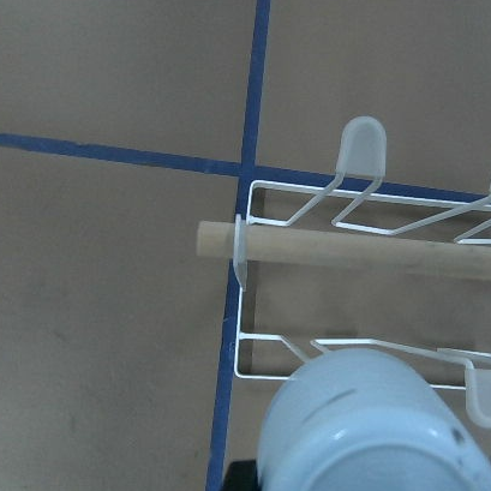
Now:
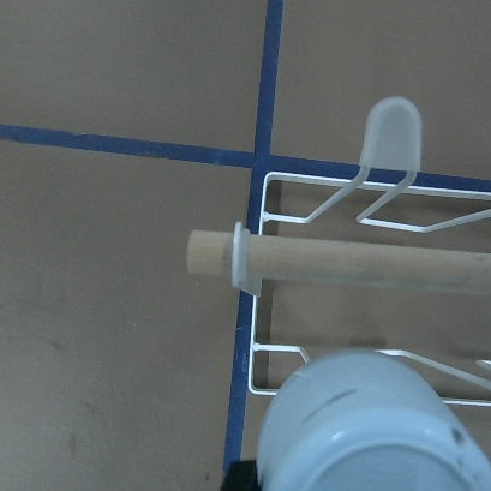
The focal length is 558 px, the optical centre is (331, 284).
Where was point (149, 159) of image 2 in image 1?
[145, 167]
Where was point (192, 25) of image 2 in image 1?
[186, 49]
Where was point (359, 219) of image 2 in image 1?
[334, 222]
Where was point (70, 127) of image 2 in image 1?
[73, 138]
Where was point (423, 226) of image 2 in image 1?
[389, 229]
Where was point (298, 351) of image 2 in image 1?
[280, 339]
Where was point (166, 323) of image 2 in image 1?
[159, 315]
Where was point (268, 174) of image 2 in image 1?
[253, 182]
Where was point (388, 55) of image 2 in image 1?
[360, 79]
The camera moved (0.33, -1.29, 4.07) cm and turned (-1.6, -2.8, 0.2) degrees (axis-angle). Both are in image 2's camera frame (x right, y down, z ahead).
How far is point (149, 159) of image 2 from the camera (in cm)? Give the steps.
Same point in image 1: (145, 167)
Lens distortion: small
Corrected for the turn = (145, 167) rotated by (1.6, 2.8, -0.2) degrees = (173, 153)
Shift in x = 173 − 149 = 24 px
Pixels from centre = 173 − 331 = -158 px
Depth = (focal length × move right − pixels from centre × move ahead) ÷ shift = (558 × 0.33 − (-158) × 4.07) ÷ 24 = (184.14 − (-643.06)) ÷ 24 = 827.2 ÷ 24 = 34.5 cm
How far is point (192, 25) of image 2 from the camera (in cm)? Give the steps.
Same point in image 1: (186, 49)
Lens distortion: small
Corrected for the turn = (186, 49) rotated by (1.6, 2.8, -0.2) degrees = (212, 34)
Shift in x = 212 − 192 = 20 px
Pixels from centre = 212 − 331 = -119 px
Depth = (focal length × move right − pixels from centre × move ahead) ÷ shift = (558 × 0.33 − (-119) × 4.07) ÷ 20 = (184.14 − (-484.33)) ÷ 20 = 668.47 ÷ 20 = 33.4 cm
